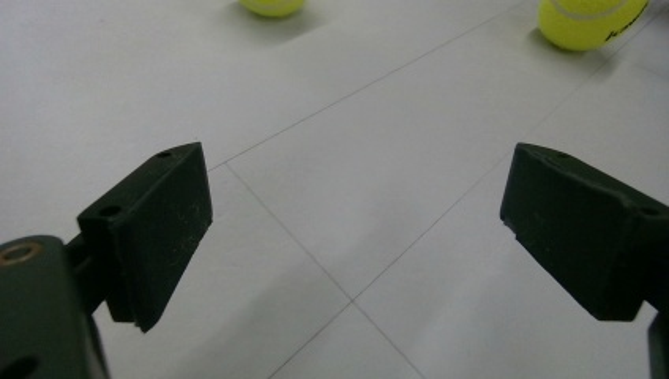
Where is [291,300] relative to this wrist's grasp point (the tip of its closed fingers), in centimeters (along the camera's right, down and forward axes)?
(-2.1, 4.7, 2.4)

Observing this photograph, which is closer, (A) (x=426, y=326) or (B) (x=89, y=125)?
(A) (x=426, y=326)

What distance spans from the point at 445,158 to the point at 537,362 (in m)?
0.10

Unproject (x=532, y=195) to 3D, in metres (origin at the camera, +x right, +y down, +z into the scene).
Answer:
(0.050, 0.001, 0.087)

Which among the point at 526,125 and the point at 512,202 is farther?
the point at 526,125

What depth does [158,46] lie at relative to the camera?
0.732 ft

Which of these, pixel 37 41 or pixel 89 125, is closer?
pixel 89 125

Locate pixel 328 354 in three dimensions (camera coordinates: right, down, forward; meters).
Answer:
(-0.002, 0.059, 0.122)

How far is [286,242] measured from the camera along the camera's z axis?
5.78 inches

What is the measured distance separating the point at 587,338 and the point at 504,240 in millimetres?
48

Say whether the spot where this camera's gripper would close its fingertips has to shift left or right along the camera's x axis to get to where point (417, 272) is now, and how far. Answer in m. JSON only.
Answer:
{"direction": "right", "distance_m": 0.031}

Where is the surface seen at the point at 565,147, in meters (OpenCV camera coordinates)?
(0.140, -0.025, 0.205)

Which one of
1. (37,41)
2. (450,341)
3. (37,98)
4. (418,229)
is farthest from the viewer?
(37,41)

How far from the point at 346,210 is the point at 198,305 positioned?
0.07 meters

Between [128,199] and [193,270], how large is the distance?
0.07 m

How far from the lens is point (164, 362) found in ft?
0.38

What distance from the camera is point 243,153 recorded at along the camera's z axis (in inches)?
6.85

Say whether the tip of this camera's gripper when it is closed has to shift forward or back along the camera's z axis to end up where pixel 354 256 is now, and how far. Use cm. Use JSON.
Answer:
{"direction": "forward", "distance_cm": 3.9}

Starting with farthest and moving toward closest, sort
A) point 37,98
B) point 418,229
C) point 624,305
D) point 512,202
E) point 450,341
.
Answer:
point 37,98 → point 418,229 → point 450,341 → point 512,202 → point 624,305

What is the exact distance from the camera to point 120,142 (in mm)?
170

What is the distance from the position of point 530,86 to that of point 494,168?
0.09 metres

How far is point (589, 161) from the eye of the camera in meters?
0.20

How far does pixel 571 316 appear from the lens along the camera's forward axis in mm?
142

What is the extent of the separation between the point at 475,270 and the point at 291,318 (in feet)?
0.27

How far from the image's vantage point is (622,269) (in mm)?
66

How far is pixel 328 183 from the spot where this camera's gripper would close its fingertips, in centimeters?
6.1

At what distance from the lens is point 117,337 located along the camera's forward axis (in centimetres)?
11.7
